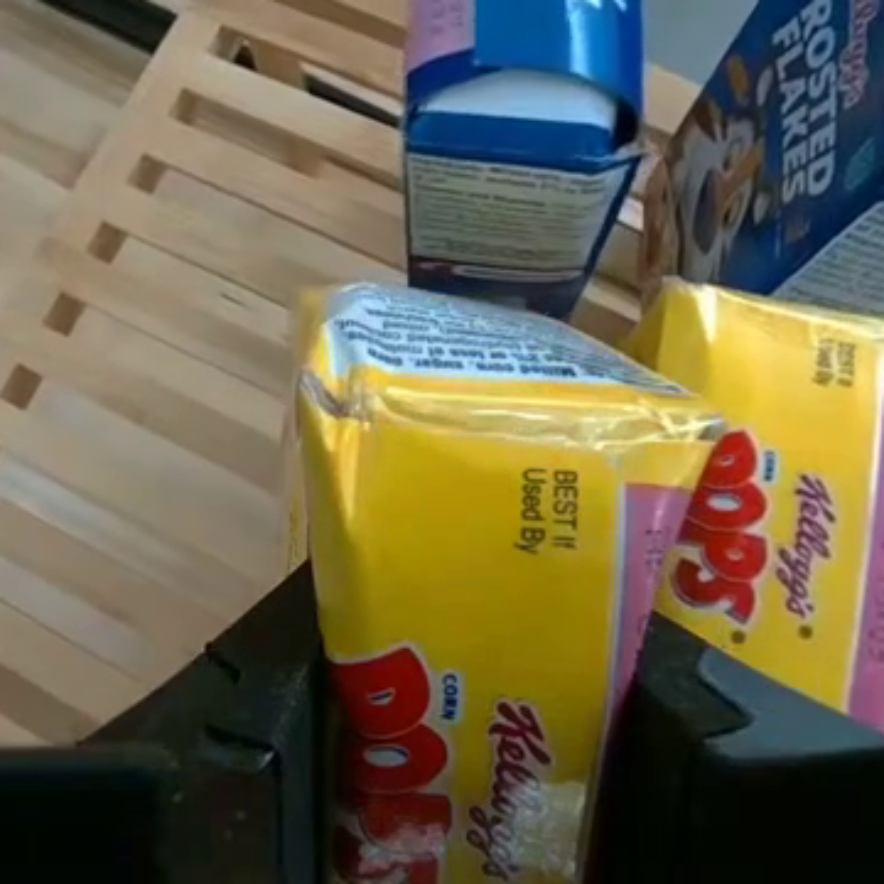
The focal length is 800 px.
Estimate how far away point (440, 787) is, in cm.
7.4
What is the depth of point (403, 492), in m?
0.069
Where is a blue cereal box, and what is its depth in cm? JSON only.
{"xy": [526, 65], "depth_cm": 11.4}
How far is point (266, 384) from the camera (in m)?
0.242
